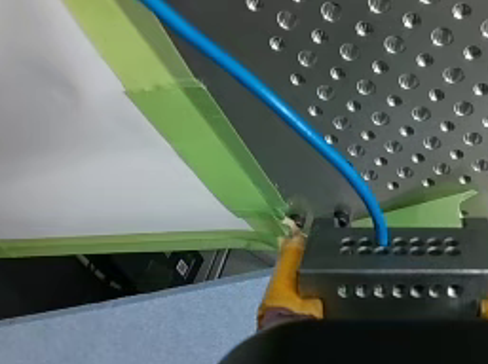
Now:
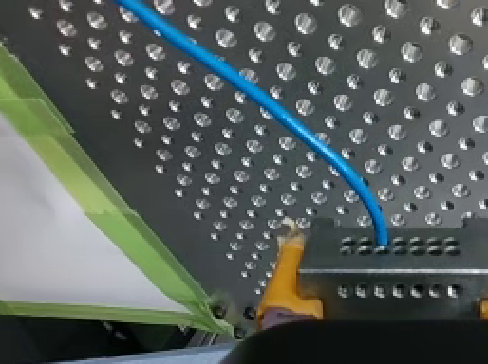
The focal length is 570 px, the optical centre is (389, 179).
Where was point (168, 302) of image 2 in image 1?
[227, 218]
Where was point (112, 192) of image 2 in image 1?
[171, 53]
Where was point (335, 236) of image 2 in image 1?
on the gripper
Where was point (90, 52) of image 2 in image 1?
out of view
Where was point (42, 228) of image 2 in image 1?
[57, 125]
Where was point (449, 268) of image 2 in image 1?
moved
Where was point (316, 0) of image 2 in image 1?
out of view
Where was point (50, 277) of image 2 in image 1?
[62, 199]
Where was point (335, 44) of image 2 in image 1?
out of view
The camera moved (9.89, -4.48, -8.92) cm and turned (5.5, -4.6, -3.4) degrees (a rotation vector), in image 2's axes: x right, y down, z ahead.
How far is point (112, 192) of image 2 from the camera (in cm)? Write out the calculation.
In image 1: (171, 53)
Lens distortion: small
Without the rotation = (171, 53) rotated by (-5.5, 4.6, 3.4) degrees = (231, 101)
Parallax in x = 231 - 112 = 119 px
Pixels from centre = 231 - 389 = -158 px
Depth = (focal length * move right - pixels from centre * move ahead) / parallax = (570 * 9.89 - (-158) * (-8.92)) / 119 = (5637.3 - 1409.36) / 119 = 4227.94 / 119 = 35.5 cm
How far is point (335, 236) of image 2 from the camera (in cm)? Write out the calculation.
In image 1: it moves with the camera, so can't triangulate
Depth: about 12.2 cm
